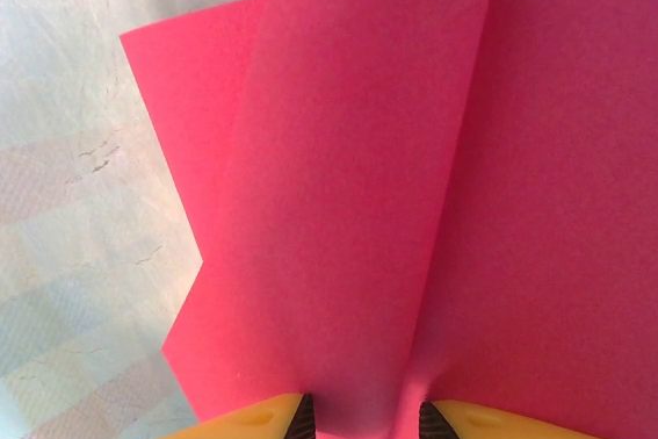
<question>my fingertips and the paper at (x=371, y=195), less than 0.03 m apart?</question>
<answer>no</answer>
